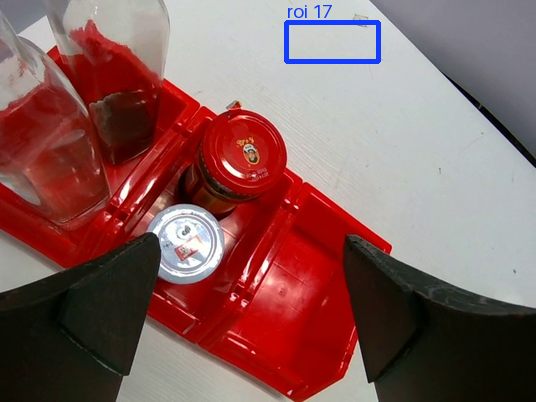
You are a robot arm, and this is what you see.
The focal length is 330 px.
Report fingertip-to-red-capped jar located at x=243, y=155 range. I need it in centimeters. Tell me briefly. Around 10.3 centimeters to the red-capped jar located at x=243, y=155.
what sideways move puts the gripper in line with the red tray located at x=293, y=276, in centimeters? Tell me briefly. It comes to 4.1 centimeters right.
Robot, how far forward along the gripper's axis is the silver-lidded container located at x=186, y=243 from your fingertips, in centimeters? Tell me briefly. 5.3 centimeters forward.
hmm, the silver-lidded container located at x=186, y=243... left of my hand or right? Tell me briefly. left
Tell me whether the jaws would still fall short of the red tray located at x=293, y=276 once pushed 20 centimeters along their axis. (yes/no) No.
